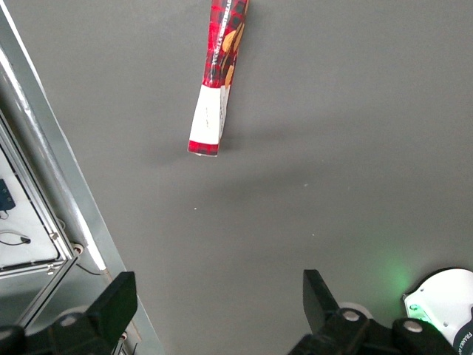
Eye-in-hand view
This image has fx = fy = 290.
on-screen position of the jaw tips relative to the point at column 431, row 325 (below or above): above
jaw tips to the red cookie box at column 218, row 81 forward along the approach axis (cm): 21.7
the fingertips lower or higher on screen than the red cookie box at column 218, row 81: lower
